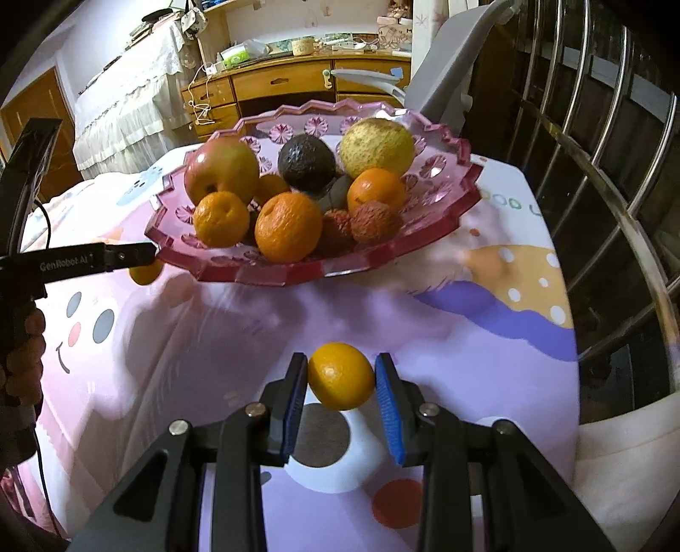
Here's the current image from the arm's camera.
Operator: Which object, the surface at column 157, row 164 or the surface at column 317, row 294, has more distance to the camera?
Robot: the surface at column 157, row 164
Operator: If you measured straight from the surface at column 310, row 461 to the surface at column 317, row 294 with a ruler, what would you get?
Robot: ~4.5 inches
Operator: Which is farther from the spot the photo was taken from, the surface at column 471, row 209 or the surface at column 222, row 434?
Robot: the surface at column 471, row 209
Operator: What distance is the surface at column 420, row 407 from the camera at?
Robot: ~3.0 inches
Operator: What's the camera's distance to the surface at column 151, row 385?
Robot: ~6.0 inches
